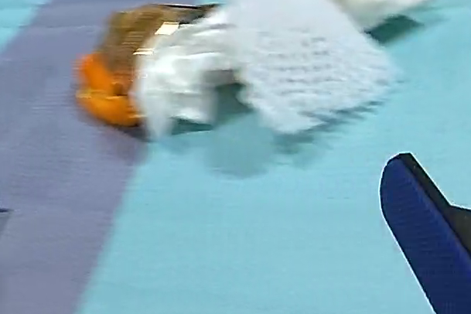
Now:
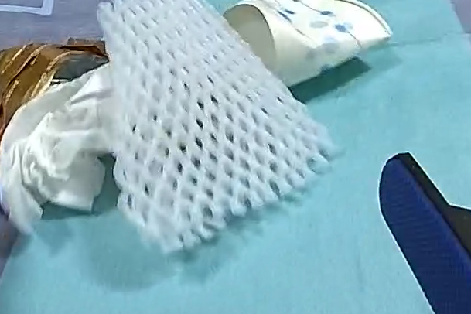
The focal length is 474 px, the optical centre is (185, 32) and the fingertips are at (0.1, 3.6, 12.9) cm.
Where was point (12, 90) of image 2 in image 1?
[129, 39]
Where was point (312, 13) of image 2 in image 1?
out of view
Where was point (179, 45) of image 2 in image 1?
out of view
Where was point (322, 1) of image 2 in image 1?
out of view
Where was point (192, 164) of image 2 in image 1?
[293, 78]
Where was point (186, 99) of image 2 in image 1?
[287, 29]
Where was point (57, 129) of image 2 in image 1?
[185, 54]
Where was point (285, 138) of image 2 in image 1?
[362, 60]
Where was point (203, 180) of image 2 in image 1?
[302, 91]
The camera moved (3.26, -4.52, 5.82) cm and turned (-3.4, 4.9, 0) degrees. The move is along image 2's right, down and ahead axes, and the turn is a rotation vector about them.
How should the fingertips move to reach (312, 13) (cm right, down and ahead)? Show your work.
Same point in image 1: out of view, so can't triangulate
Estimated depth ≈ 24.7 cm
Right of the camera ≈ 6.8 cm
Down from the camera ≈ -1.0 cm
From the fingertips = (right, down, depth) − fingertips = (6.8, -1.0, 24.7) − (0.1, 3.6, 12.9) = (6.7, -4.6, 11.8) cm
Would the fingertips close on that exact spot? no
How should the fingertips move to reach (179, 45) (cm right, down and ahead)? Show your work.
Same point in image 1: out of view, so can't triangulate
Estimated depth ≈ 20.3 cm
Right of the camera = (x − centre x) × depth ÷ focal length = (179 − 185) × 20.3 ÷ 474 = -0.3 cm
Down from the camera = (y − centre y) × depth ÷ focal length = (45 − 32) × 20.3 ÷ 474 = 0.6 cm
From the fingertips = (right, down, depth) − fingertips = (-0.3, 0.6, 20.3) − (0.1, 3.6, 12.9) = (-0.4, -3.0, 7.4) cm
Would the fingertips close on that exact spot? no
